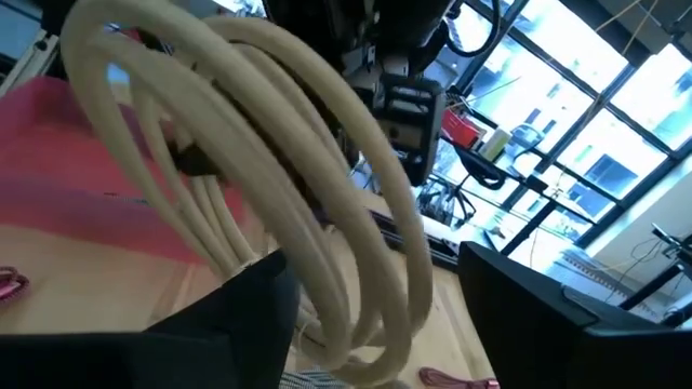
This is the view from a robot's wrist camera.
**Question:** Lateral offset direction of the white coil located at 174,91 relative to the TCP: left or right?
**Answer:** The answer is left.

